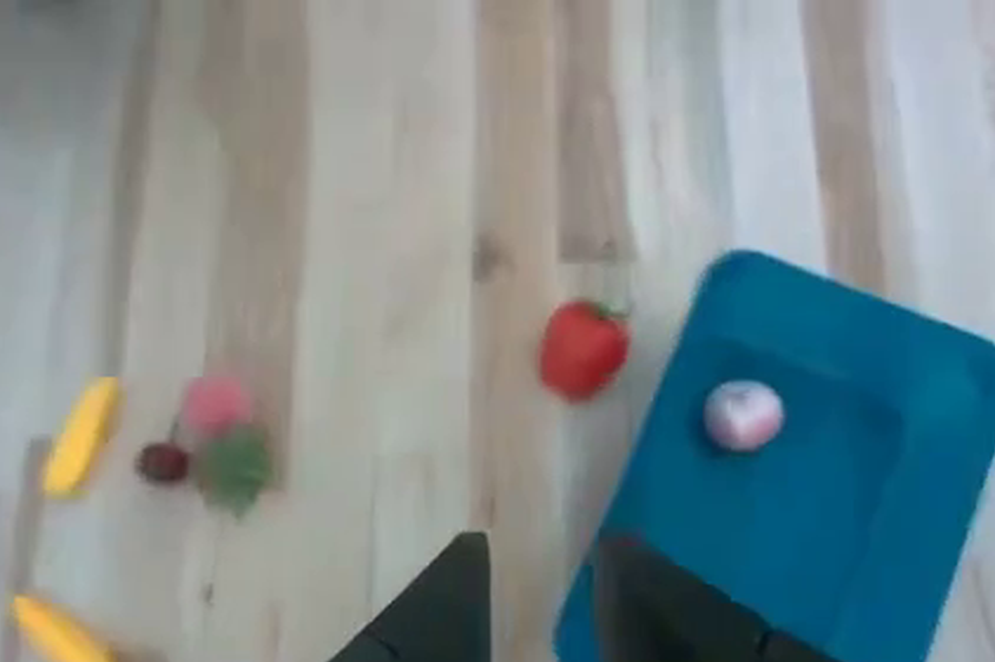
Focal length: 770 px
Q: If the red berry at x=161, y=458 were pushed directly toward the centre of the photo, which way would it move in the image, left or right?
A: right
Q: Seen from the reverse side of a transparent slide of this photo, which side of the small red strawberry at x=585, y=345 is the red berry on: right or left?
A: right
